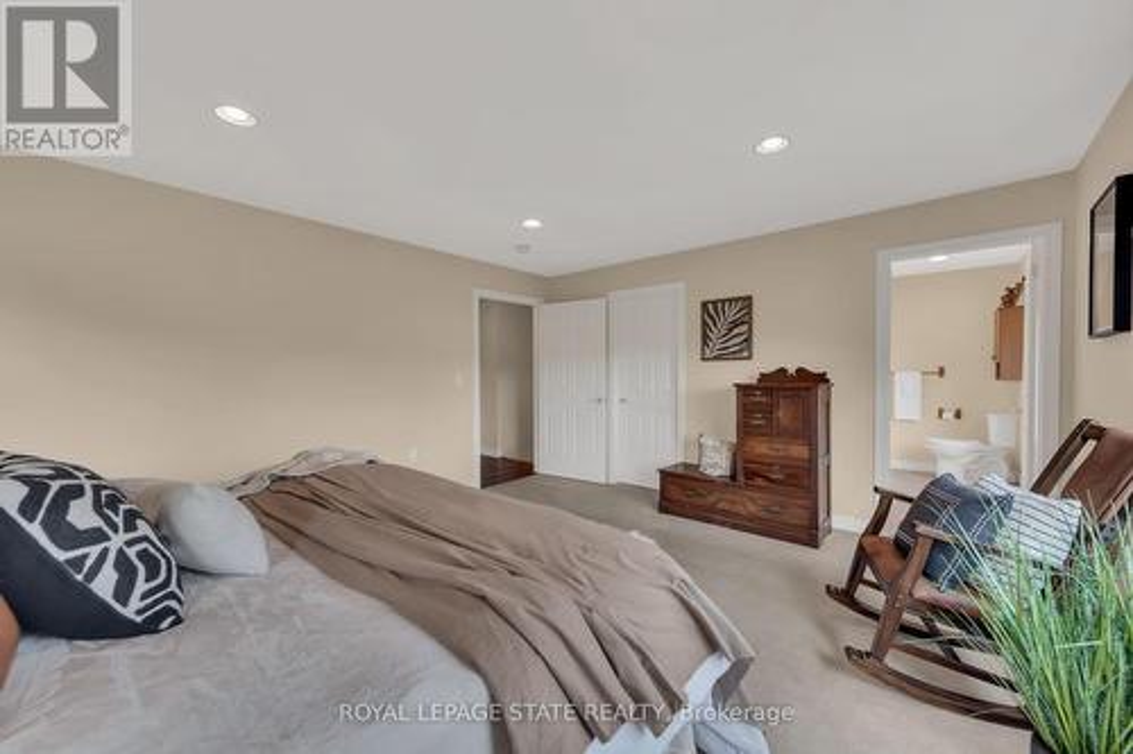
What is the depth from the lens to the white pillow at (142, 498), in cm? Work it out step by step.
Edge pixels: (112, 484), (177, 484)
Physical size across the line of sight ≈ 21.6 cm
Size in the image = 177 - 112 = 65 px
Focal length ≈ 450 px
Depth = focal length × physical size / size in the image = 450 × 21.6 / 65 = 149.5 cm
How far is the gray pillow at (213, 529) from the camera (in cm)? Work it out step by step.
Edge pixels: (159, 529), (263, 529)
Physical size across the line of sight ≈ 29.6 cm
Size in the image = 263 - 159 = 104 px
Depth = focal length × physical size / size in the image = 450 × 29.6 / 104 = 128.1 cm
